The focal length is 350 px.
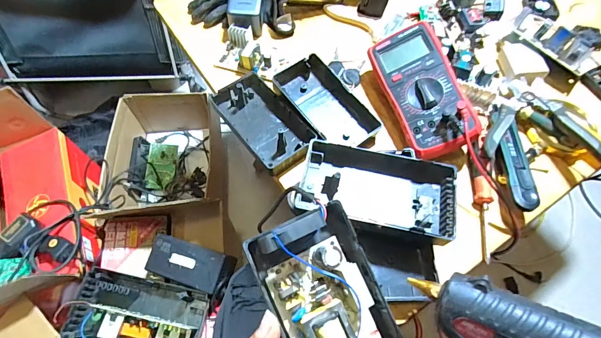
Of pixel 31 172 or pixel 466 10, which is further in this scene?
pixel 31 172

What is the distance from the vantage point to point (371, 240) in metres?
0.412

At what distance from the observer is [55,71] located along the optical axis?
0.998 metres

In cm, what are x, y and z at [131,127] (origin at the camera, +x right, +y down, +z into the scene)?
(-49.0, -12.0, 100.9)

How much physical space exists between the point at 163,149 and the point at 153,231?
0.368 m

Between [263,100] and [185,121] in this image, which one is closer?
[263,100]

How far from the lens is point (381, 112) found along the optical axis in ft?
1.650

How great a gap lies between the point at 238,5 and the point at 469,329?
520 millimetres

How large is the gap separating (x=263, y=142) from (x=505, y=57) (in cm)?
38.3

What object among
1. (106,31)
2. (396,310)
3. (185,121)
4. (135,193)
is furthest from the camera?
(185,121)

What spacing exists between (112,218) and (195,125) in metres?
0.485

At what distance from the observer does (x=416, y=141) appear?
441mm

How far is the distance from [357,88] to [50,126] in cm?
74.4

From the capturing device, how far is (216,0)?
1.925 ft

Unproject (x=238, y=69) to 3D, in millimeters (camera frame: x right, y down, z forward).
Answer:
(-97, -155, 543)

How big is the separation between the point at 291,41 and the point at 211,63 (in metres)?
0.135

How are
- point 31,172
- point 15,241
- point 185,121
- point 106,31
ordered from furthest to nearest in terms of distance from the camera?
point 185,121, point 106,31, point 31,172, point 15,241

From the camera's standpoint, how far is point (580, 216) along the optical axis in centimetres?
97.0

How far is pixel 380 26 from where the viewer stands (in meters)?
0.567

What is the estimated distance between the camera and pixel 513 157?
434mm

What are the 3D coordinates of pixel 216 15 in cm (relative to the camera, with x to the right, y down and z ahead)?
(-13.9, -25.5, 58.1)

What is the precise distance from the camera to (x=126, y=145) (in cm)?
96.7

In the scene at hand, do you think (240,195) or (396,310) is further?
(240,195)
